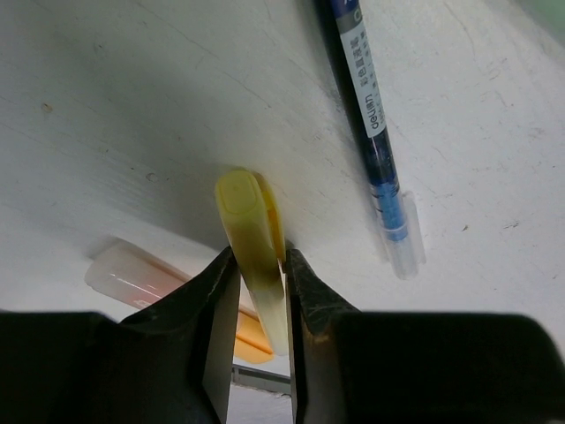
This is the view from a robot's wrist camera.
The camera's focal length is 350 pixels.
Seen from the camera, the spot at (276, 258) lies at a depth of 0.127 m.
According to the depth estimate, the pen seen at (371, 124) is 0.093 m from the camera.
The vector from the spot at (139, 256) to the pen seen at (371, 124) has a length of 0.109 m.
